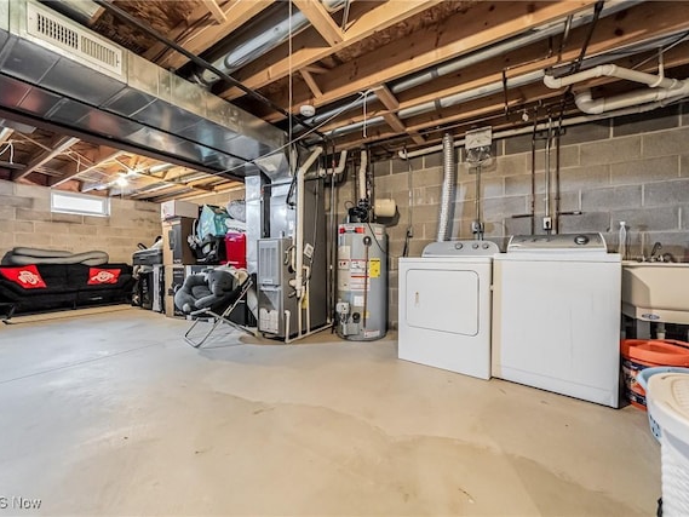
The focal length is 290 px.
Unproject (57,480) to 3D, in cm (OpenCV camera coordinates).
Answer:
(-118, 91, 128)

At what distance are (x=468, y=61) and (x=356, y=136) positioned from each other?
1608 mm

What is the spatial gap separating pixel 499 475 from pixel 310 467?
81cm

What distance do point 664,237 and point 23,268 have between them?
8061 millimetres

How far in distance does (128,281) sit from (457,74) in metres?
6.42

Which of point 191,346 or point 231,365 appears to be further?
point 191,346

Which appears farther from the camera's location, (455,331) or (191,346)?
(191,346)

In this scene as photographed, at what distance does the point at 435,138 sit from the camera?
3259mm

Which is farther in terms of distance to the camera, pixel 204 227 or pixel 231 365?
pixel 204 227

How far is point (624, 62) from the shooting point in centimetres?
202

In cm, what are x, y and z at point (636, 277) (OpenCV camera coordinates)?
(189, 13, 178)

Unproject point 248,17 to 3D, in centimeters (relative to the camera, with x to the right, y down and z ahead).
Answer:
(-55, -140, 174)

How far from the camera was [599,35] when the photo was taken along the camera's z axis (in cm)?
176

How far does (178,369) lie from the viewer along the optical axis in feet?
8.09

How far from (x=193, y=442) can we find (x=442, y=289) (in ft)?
6.35

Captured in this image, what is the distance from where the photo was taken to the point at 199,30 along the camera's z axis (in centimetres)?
192

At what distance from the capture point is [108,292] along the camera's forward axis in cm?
561

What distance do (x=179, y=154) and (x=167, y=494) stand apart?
3.06 meters

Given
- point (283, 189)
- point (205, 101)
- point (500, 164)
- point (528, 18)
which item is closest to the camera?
point (528, 18)

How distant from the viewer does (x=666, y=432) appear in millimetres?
642

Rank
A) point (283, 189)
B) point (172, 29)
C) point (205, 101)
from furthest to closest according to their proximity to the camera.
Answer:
point (283, 189), point (205, 101), point (172, 29)

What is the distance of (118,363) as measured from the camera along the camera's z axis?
265cm

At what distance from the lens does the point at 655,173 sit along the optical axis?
2.25 m
